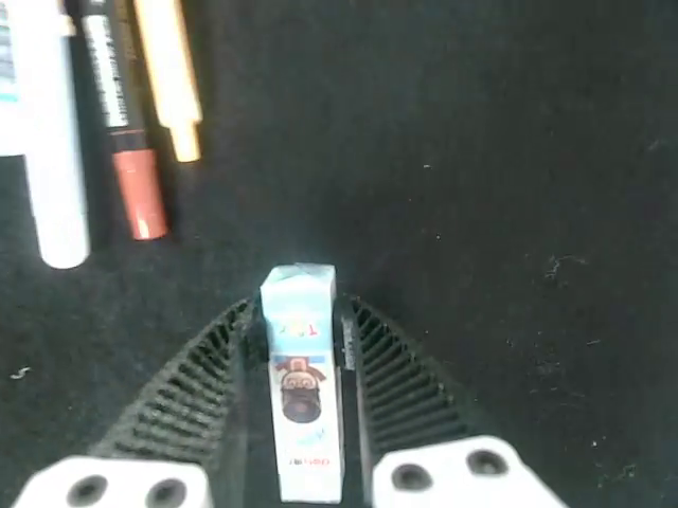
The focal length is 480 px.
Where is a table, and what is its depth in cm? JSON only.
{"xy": [509, 158], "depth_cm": 15.5}
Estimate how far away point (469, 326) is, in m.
0.17
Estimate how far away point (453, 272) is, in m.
0.16
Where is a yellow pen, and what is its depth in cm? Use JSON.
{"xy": [168, 75], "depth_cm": 13.2}
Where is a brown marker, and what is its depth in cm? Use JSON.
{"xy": [120, 118], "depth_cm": 12.9}
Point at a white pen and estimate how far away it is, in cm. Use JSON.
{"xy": [52, 158], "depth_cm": 12.5}
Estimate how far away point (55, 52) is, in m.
0.12
